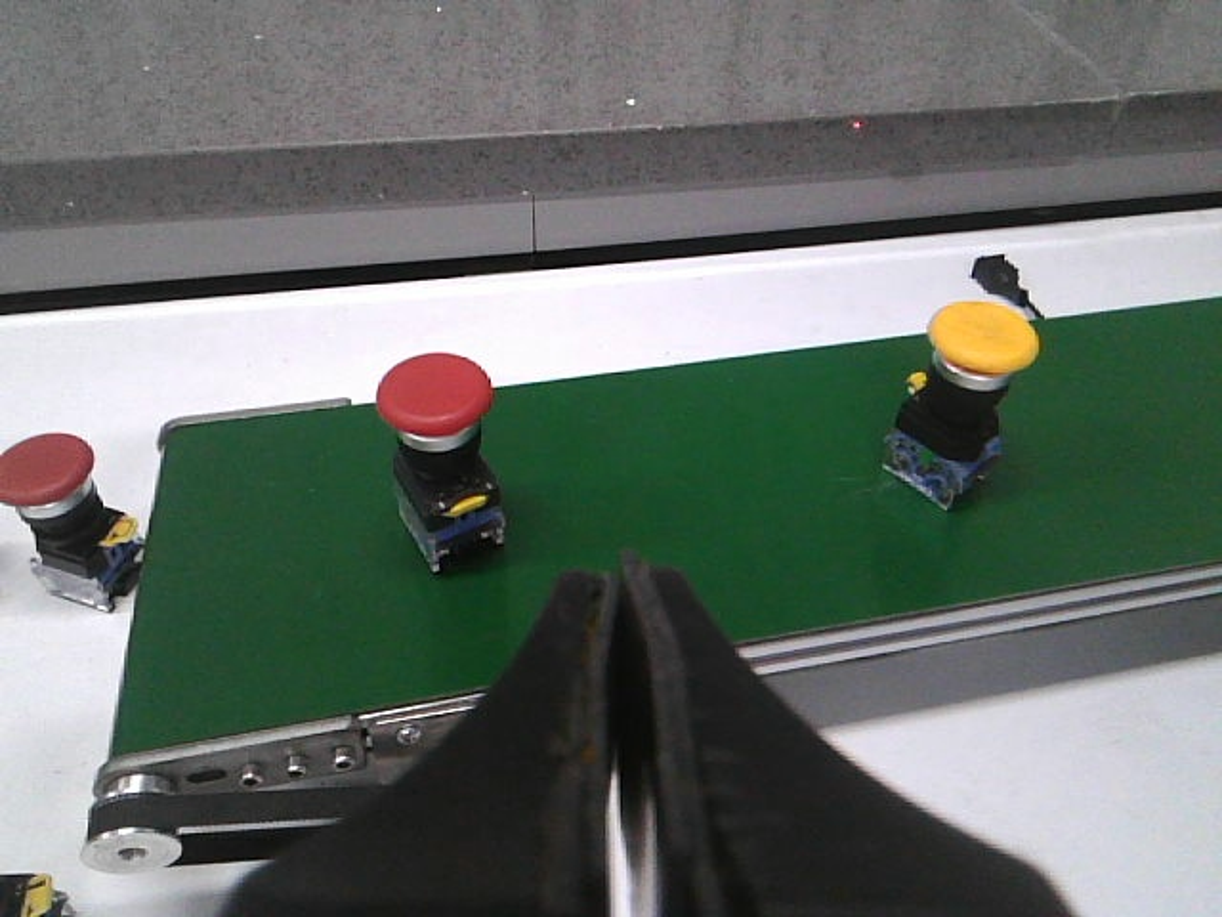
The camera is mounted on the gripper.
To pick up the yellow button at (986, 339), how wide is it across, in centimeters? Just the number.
3.7
